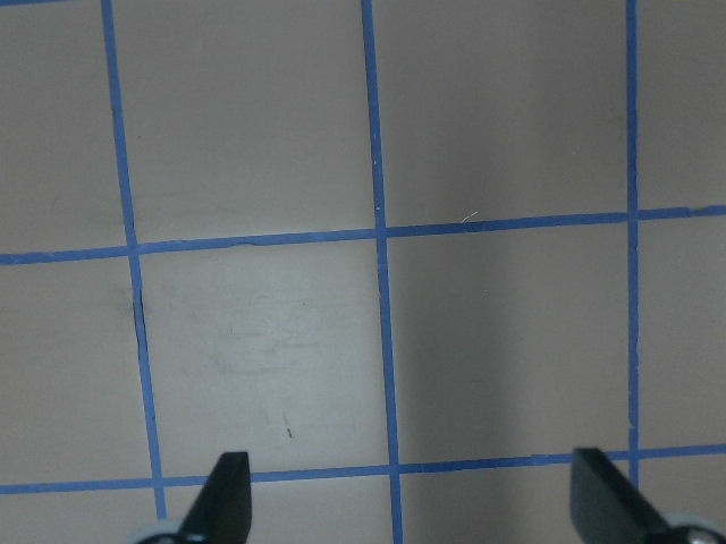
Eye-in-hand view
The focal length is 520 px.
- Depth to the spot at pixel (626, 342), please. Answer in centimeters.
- 51.3 cm.
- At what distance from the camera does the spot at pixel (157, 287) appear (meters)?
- Estimated at 0.512 m.
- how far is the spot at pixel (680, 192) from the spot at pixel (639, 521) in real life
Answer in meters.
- Approximately 0.473 m.
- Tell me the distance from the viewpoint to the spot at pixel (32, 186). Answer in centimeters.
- I'd say 50.2 cm.
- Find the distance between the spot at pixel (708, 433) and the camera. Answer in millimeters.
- Its depth is about 522 mm.
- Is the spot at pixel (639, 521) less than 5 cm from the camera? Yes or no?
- No
